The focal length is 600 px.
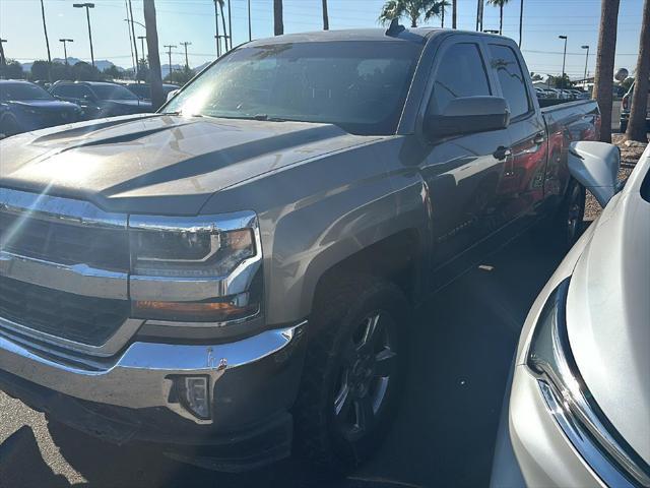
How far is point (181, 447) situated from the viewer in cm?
213

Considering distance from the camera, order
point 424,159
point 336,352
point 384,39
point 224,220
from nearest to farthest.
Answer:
point 224,220, point 336,352, point 424,159, point 384,39

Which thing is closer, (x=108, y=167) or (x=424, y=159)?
(x=108, y=167)

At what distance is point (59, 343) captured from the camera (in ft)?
7.31

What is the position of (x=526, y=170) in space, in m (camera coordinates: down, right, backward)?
(-0.55, 1.51, -4.50)

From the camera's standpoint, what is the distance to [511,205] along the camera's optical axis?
4359 millimetres

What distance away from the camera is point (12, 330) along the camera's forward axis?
7.84 ft

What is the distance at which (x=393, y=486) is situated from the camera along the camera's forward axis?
2.69m

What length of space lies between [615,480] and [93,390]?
1.64 metres

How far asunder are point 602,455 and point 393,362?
5.09 feet

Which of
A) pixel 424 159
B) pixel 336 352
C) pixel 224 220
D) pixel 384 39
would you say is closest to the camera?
pixel 224 220

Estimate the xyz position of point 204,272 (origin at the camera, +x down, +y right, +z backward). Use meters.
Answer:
(0.10, -0.40, -2.02)

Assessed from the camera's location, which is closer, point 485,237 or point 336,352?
point 336,352

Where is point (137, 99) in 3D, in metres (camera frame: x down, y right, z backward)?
(-4.38, -5.67, -18.17)

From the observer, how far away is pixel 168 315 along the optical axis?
2.05 m

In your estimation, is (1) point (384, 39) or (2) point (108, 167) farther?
(1) point (384, 39)

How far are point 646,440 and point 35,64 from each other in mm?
60627

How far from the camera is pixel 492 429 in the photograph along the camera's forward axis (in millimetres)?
3105

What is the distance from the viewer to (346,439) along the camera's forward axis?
2631 millimetres

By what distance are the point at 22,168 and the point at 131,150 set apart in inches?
16.8

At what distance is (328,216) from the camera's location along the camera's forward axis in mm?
2361

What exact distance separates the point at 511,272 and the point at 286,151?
11.5 ft

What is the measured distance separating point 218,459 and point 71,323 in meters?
0.73
